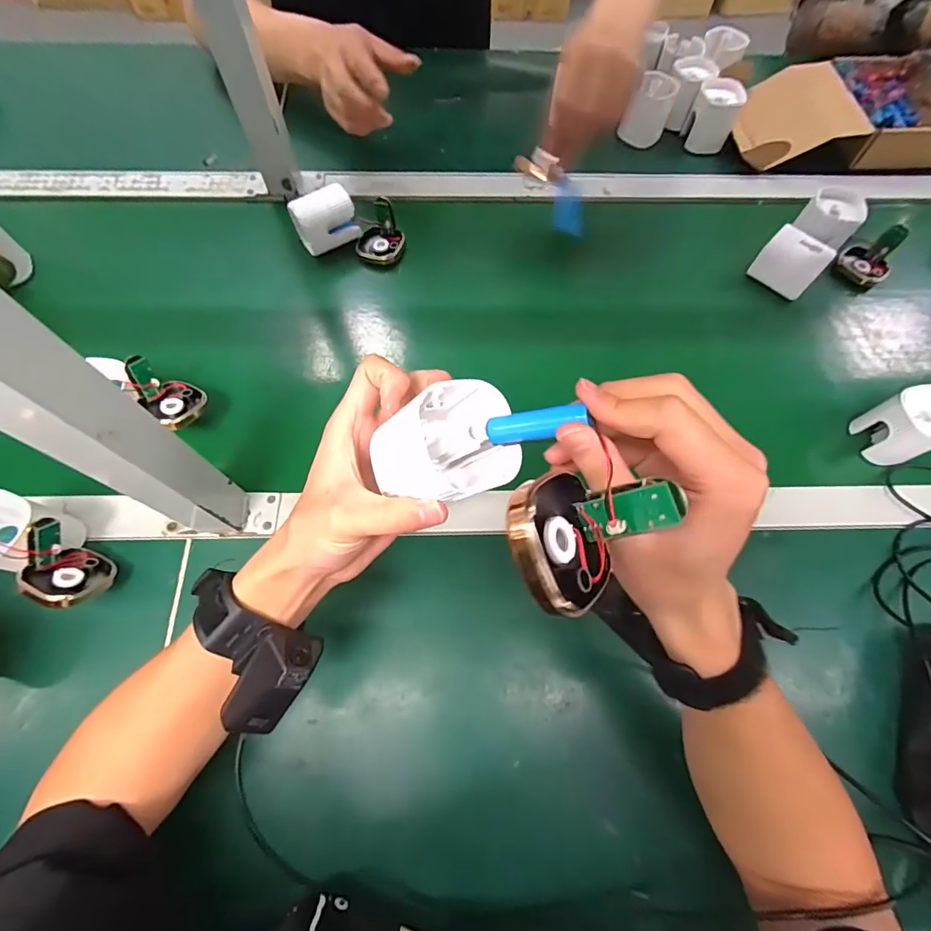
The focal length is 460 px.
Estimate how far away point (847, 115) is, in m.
0.621
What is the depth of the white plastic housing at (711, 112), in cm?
62.9
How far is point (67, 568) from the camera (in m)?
0.341
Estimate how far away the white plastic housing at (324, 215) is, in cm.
53.7
